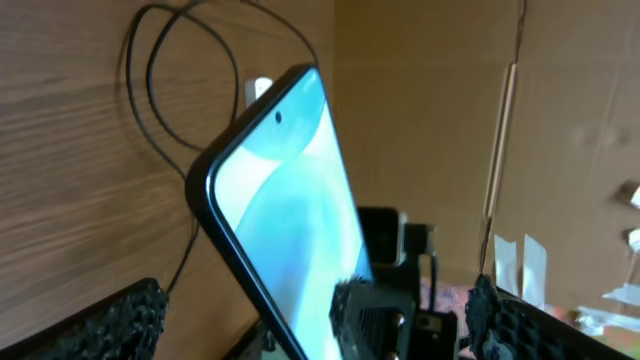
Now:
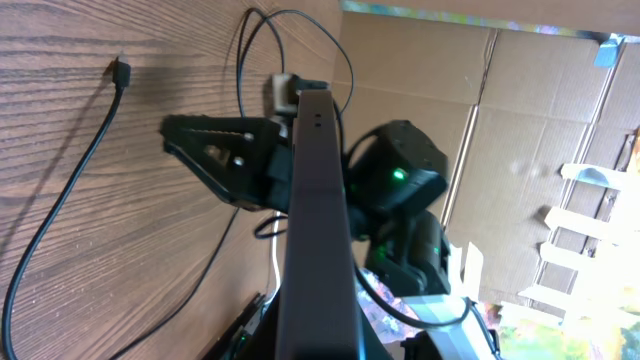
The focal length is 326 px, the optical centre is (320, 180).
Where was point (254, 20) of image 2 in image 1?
[159, 18]
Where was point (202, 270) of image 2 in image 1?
hidden
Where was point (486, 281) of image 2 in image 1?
[554, 282]
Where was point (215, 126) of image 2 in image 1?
moved
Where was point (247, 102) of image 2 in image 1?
[177, 117]
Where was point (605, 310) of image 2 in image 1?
out of view
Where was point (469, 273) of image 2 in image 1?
[529, 274]
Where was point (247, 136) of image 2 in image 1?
moved
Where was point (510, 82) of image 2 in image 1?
[558, 23]
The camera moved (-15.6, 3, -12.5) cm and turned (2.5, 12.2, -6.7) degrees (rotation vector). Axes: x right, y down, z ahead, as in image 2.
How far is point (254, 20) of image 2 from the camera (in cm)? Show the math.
Same point in image 1: (159, 18)
Lens distortion: small
Without the rotation = (159, 18) rotated by (-2.5, -12.2, 6.7) degrees = (89, -9)
Disparity in x = 89 - 254 = -165 px
Pixels from centre = 89 - 320 = -231 px
Depth = (focal length · move right - pixels from centre · move ahead) / disparity = (326 · (-15.6) - (-231) · (-12.5)) / (-165) = (-5085.6 - 2887.5) / (-165) = -7973.1 / (-165) = 48.3 cm
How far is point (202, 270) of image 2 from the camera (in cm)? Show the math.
Same point in image 1: hidden, so can't triangulate
Depth by eye ≈ 49.0 cm
